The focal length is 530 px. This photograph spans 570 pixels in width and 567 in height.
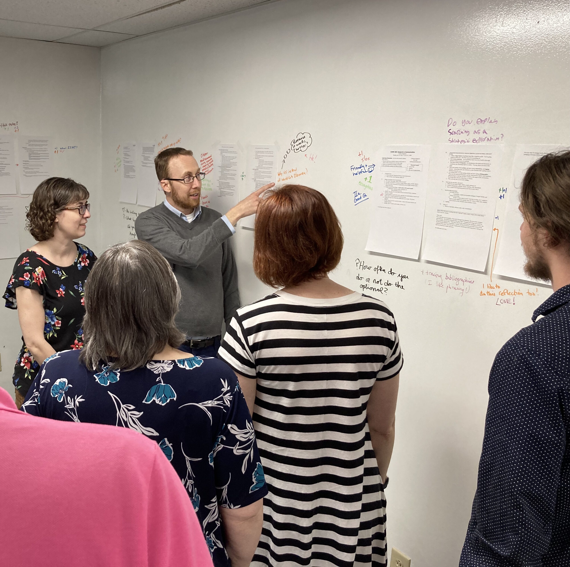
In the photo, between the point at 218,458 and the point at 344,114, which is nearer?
the point at 218,458

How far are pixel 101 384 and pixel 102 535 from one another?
2.05 ft

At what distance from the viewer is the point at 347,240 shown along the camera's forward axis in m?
2.25

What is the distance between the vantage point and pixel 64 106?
386 cm

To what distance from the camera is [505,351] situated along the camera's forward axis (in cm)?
96

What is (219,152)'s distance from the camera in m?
2.88

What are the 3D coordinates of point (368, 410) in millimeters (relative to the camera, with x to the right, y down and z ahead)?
(245, 374, 1566)

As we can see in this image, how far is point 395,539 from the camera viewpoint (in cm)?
216

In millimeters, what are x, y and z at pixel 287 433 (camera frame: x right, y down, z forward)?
(6, 390, 1389)

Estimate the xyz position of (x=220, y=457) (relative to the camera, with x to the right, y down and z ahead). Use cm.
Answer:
(-14, 38, 115)

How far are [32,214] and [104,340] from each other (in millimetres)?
1580

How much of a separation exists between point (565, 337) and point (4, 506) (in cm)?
86

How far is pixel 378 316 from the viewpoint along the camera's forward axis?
54.8 inches

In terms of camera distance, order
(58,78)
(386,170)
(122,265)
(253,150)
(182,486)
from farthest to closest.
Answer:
(58,78) > (253,150) > (386,170) > (122,265) > (182,486)

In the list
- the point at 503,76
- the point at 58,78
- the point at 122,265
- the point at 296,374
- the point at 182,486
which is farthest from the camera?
the point at 58,78

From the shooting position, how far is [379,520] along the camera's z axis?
5.05 ft

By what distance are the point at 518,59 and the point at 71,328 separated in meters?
2.03

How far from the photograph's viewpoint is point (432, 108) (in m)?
1.87

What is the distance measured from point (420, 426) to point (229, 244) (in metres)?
1.37

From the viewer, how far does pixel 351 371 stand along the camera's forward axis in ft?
4.47

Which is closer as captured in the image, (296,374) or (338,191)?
(296,374)

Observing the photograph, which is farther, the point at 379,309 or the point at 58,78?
the point at 58,78

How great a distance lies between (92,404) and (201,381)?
215 millimetres
